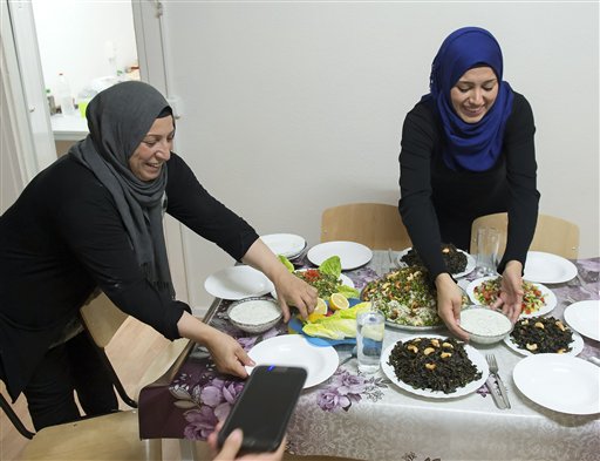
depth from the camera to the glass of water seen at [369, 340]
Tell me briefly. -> The depth is 2.17 m.
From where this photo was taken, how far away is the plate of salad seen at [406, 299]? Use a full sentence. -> The plate of salad seen at [406, 299] sits about 2.39 m away.
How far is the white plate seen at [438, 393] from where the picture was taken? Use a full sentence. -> The camera is 2.07 m from the white plate seen at [438, 393].
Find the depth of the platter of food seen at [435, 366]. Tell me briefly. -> Around 2.10 m.
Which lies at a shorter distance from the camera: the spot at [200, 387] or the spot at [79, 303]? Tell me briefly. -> The spot at [200, 387], I think.
